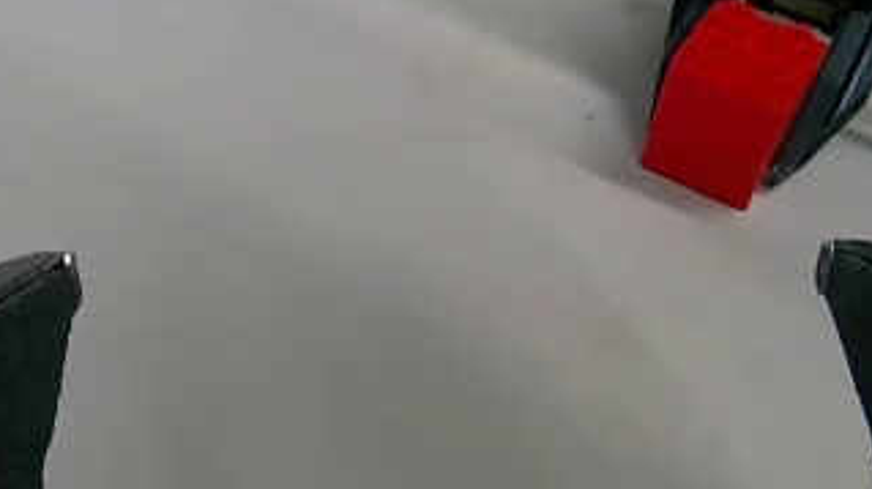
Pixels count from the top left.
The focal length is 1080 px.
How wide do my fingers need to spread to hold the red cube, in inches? About 1.2 in.
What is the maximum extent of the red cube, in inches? About 1.8 in.
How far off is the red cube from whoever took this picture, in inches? About 10.2 in.
